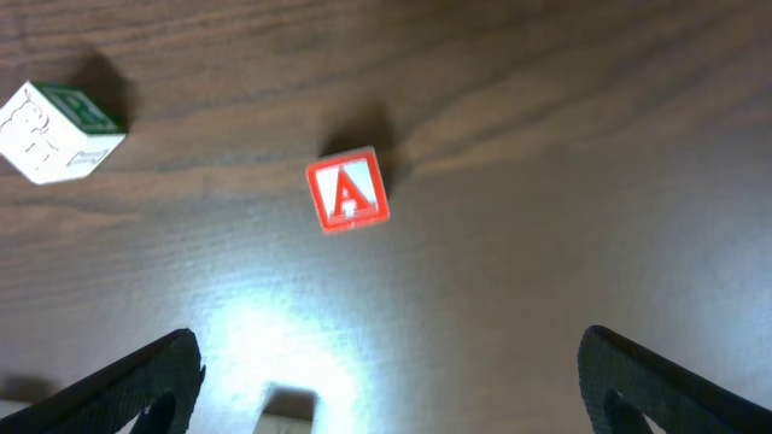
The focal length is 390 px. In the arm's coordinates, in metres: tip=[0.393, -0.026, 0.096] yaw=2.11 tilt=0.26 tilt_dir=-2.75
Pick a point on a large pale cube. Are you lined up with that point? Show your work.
Large pale cube: pixel (60, 136)
Going straight down, the gripper lands at: (375, 247)
Error right in the image ≈ -0.130 m
Error up in the image ≈ 0.054 m
Image right, in the arm's axes = (cos(yaw), sin(yaw)) = (cos(2.11), sin(2.11)) = (-0.513, 0.858)
Image up, in the arm's axes = (-sin(yaw), cos(yaw)) = (-0.858, -0.513)
Move = error right × image right + error up × image up = -0.130 × (-0.513, 0.858) + 0.054 × (-0.858, -0.513) = (0.020, -0.139) m
Goal = tip + move = (0.393, -0.026) + (0.020, -0.139) = (0.413, -0.165) m
Length of the move = √(0.020² + (-0.139)²) = 0.140 m
Lined up (within 0.02 m)? 0.140 ≥ 0.02, so no
